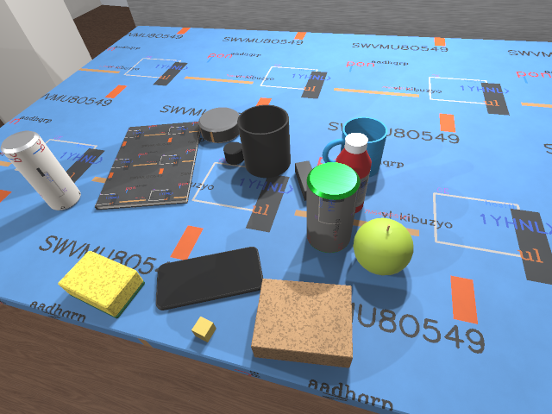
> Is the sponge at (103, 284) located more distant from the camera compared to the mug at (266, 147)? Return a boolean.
False
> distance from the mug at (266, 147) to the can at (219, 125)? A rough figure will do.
The straight-line distance between the mug at (266, 147) and the can at (219, 125) is 16 cm.
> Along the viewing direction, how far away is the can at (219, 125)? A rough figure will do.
In camera coordinates, the can at (219, 125) has a depth of 66 cm.
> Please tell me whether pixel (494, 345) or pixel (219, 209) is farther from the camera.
When pixel (494, 345) and pixel (219, 209) are compared by camera distance, the farther is pixel (219, 209).
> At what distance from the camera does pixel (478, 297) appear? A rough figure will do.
Pixel (478, 297) has a depth from the camera of 42 cm.
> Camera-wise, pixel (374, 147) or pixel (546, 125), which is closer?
When pixel (374, 147) and pixel (546, 125) are compared by distance to the camera, the closer is pixel (374, 147).
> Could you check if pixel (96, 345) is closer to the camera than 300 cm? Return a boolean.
True
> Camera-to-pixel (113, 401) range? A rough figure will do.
The distance between the camera and pixel (113, 401) comes out to 108 cm.
